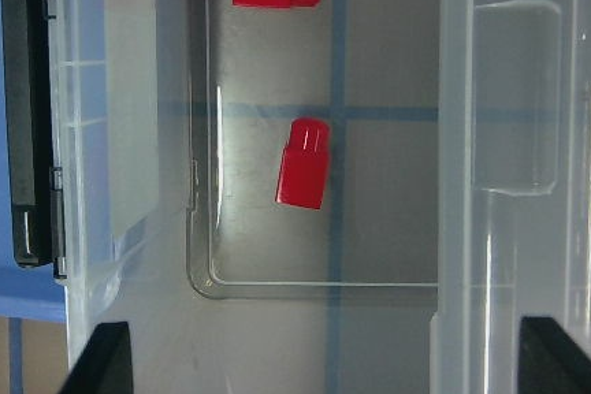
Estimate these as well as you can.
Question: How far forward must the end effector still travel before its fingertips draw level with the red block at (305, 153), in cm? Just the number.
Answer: 25.6

